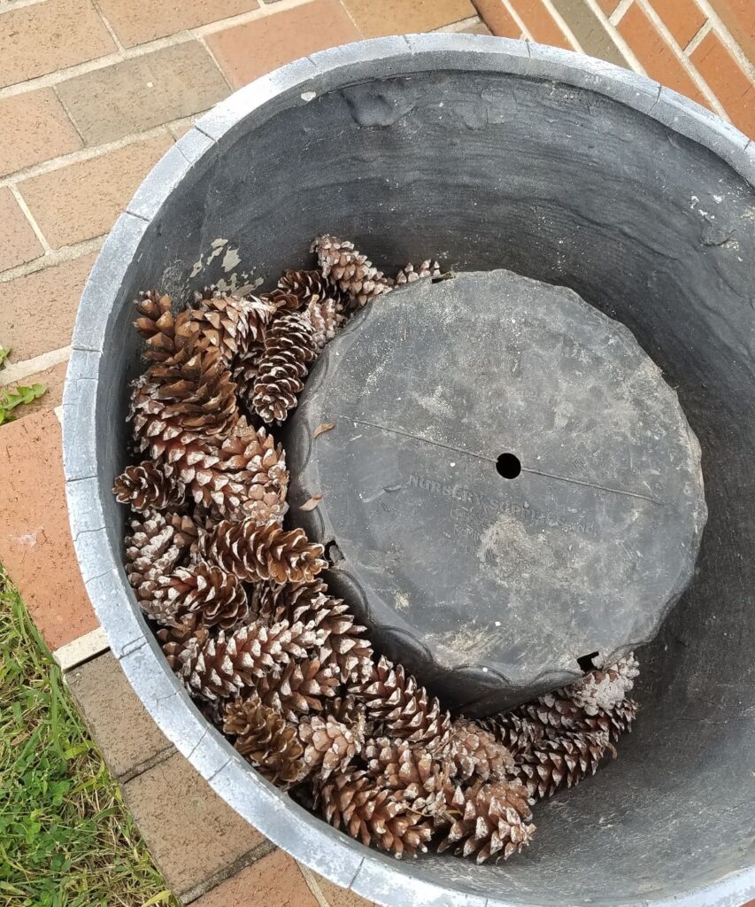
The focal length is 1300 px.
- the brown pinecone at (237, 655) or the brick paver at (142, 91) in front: brown pinecone
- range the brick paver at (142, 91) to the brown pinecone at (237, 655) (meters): 0.81
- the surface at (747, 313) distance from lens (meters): 1.26
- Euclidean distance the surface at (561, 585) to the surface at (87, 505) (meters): 0.43
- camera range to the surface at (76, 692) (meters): 1.35
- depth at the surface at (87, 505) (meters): 0.98
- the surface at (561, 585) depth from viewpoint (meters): 1.17
